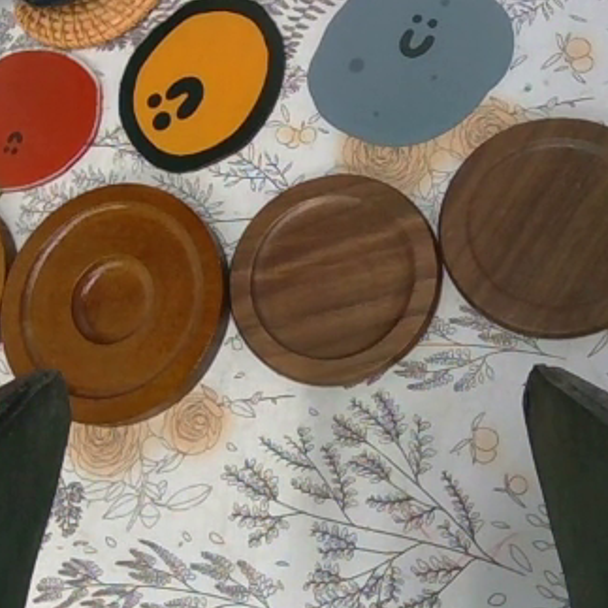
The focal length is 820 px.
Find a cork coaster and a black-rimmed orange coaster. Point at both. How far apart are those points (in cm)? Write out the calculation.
Cork coaster: at (72, 25), depth ≈ 41.6 cm
Black-rimmed orange coaster: at (206, 72), depth ≈ 38.6 cm
Difference across the image ≈ 7.9 cm
Depth difference = 41.6 − 38.6 = 3.0 cm
Straight-line distance = √(difference across the image² + depth difference²) = √(7.9² + 3.0²) = 8.5 cm
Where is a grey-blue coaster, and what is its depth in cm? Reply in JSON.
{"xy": [416, 48], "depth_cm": 35.9}
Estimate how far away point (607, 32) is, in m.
0.34
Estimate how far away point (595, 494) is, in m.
0.12
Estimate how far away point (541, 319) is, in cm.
30.9
